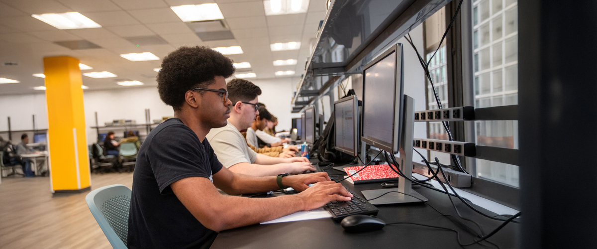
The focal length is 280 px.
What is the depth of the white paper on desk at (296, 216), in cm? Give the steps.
Edge pixels: (260, 223), (331, 215)
True size ≈ 20.5 cm
Apparent size = sqrt((331 - 260)^2 + (223 - 215)^2) = 71 px
Depth = focal length * true size / apparent size = 280 * 20.5 / 71 = 80.8 cm
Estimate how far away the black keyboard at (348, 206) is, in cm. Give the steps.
Edge pixels: (336, 221), (364, 198)
True size ≈ 10.3 cm
Apparent size = sqrt((364 - 336)^2 + (221 - 198)^2) = 36 px
Depth = focal length * true size / apparent size = 280 * 10.3 / 36 = 80.1 cm
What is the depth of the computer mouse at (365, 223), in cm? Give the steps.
Edge pixels: (340, 223), (386, 224)
True size ≈ 11.1 cm
Apparent size = sqrt((386 - 340)^2 + (224 - 223)^2) = 46 px
Depth = focal length * true size / apparent size = 280 * 11.1 / 46 = 67.6 cm
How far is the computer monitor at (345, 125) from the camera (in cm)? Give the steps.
Edge pixels: (350, 95), (352, 155)
True size ≈ 34.6 cm
Apparent size = sqrt((352 - 350)^2 + (155 - 95)^2) = 60 px
Depth = focal length * true size / apparent size = 280 * 34.6 / 60 = 161.5 cm
